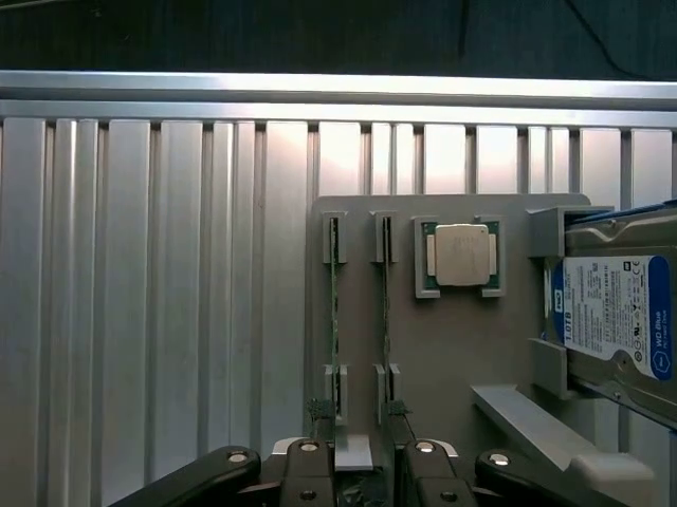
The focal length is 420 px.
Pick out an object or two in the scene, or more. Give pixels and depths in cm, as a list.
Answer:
- holder (444, 359): 30.4 cm
- ram (386, 317): 29.9 cm
- table slats (159, 317): 31.0 cm
- upright drive (615, 317): 22.5 cm
- CPU (461, 255): 29.2 cm

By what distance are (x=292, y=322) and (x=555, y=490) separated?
23.7cm

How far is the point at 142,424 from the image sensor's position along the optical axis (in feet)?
1.011

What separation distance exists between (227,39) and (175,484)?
1.287m

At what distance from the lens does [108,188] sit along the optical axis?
0.313 m

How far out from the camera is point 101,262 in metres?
0.312

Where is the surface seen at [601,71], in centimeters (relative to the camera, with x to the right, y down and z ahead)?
(76.7, -54.5, 119.7)

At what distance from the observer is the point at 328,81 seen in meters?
0.315

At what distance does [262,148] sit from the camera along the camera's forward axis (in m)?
0.319

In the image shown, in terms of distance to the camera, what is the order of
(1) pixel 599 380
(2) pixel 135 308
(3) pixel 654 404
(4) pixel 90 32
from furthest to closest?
1. (4) pixel 90 32
2. (2) pixel 135 308
3. (1) pixel 599 380
4. (3) pixel 654 404

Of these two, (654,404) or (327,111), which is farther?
(327,111)

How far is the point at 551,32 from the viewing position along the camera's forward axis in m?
1.197

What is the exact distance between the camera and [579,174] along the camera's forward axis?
31.8cm

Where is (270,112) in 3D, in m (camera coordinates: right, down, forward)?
(-0.051, -0.111, 0.314)

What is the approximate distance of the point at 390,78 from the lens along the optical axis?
31.6 centimetres

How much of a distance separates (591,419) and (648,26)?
1408 mm

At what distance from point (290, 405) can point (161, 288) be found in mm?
130

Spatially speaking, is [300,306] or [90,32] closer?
[300,306]
